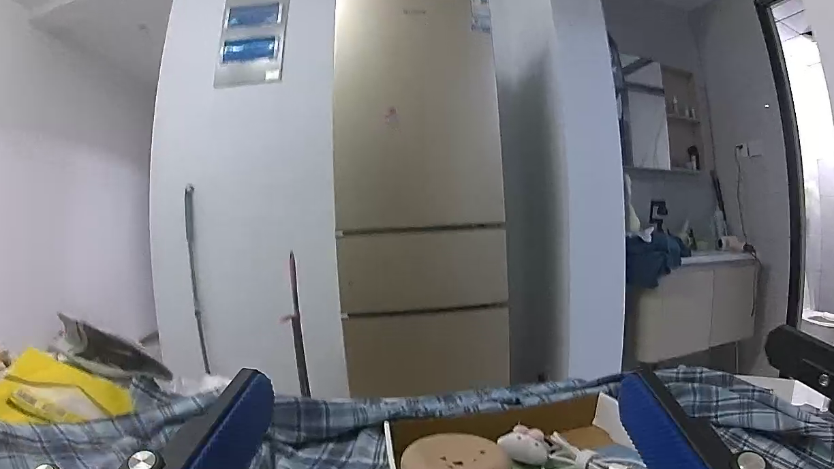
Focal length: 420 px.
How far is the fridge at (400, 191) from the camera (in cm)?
129.2
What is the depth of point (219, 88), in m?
1.586
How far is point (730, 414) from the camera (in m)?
0.354
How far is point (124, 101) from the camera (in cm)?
258.2
